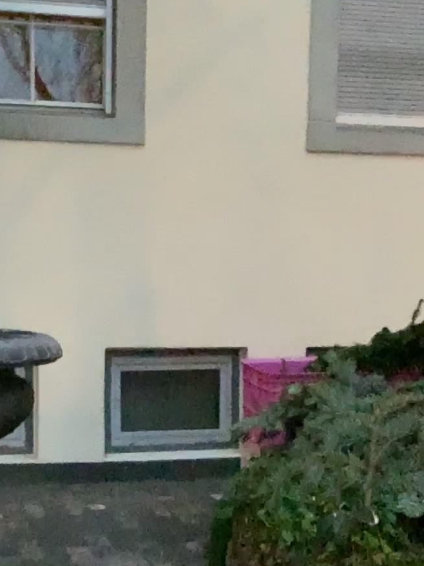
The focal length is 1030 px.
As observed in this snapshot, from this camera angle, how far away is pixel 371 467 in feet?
9.23

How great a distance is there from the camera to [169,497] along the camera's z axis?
4.84m

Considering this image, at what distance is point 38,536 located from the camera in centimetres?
408

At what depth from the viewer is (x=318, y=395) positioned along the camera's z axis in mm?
3321

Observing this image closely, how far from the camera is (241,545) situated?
3215 mm
